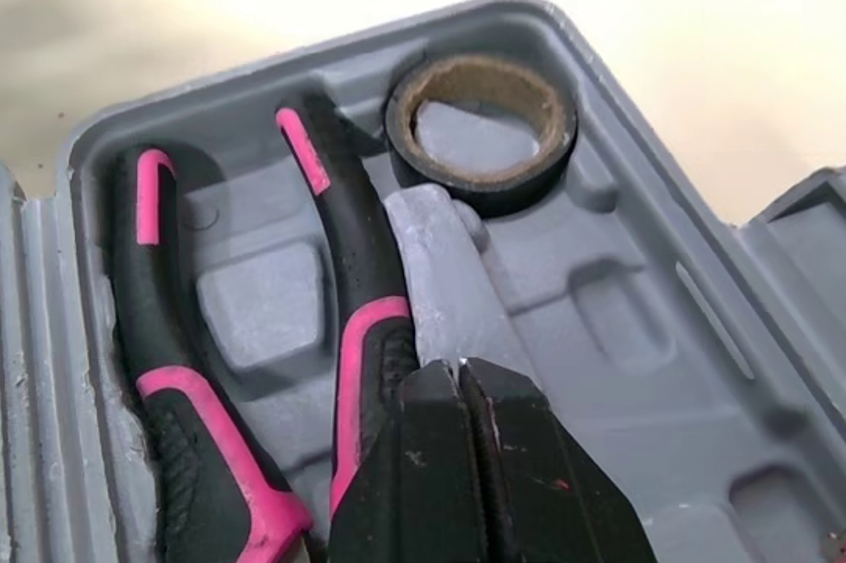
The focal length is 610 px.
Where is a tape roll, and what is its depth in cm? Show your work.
Position in the image: (464, 78)
Endpoints: (392, 96), (563, 165)
Span in pixels = sqrt((563 - 392)^2 + (165 - 96)^2) = 184 px
Physical span: about 4.3 cm
Depth = focal length * physical span / span in pixels = 610 * 4.3 / 184 = 14.3 cm
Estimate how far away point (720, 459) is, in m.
0.11
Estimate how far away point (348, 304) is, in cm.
11.9
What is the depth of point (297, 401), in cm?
12.0
